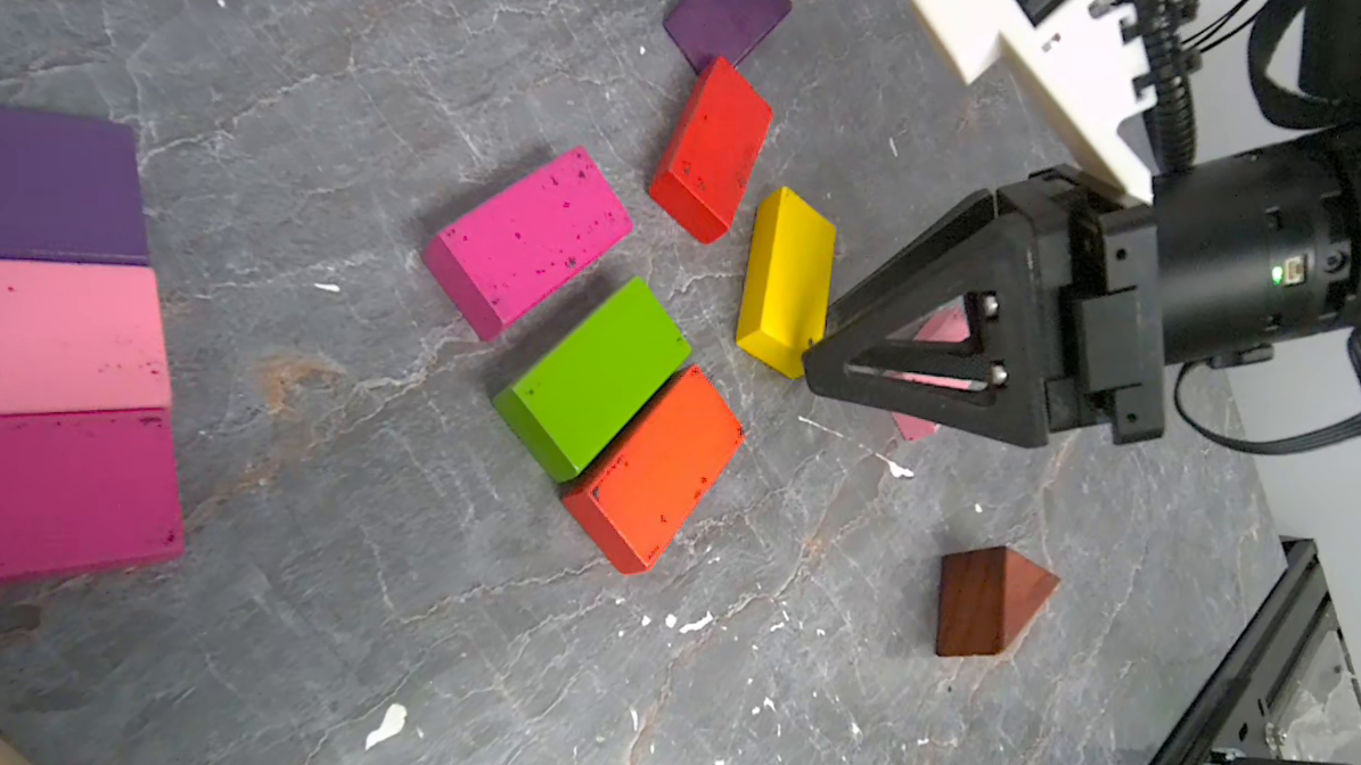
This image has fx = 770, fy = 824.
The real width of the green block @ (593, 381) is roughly 2.9 centimeters.
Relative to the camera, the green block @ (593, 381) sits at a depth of 22.1 centimeters.
